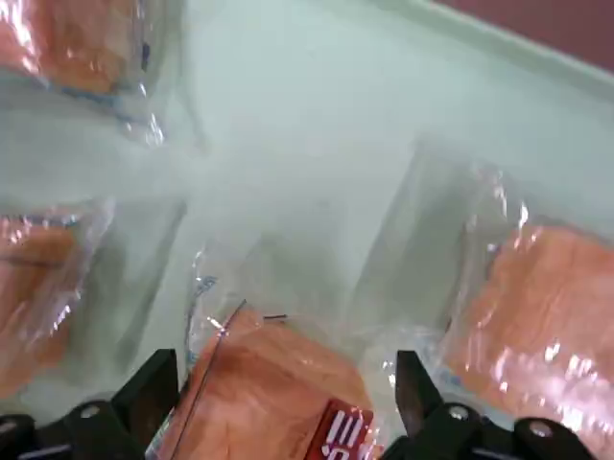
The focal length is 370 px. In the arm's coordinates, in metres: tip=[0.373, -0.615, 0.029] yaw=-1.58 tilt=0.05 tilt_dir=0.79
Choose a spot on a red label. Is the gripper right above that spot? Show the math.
Red label: pixel (342, 431)
Spot straight below the gripper: (288, 355)
Error right in the image ≈ 0.021 m
Error up in the image ≈ -0.017 m
Image right, in the arm's axes = (cos(yaw), sin(yaw)) = (cos(-1.58), sin(-1.58)) = (-0.009, -1.000)
Image up, in the arm's axes = (-sin(yaw), cos(yaw)) = (1.000, -0.009)
Move = error right * image right + error up * image up = 0.021 * (-0.009, -1.000) + (-0.017) * (1.000, -0.009) = (-0.017, -0.021) m
New position = tip + move = (0.373, -0.615) + (-0.017, -0.021) = (0.356, -0.636) m
Length of the move = sqrt((-0.017)^2 + (-0.021)^2) = 0.027 m
Lined up (within 0.02 m)? 0.027 >= 0.02, so no
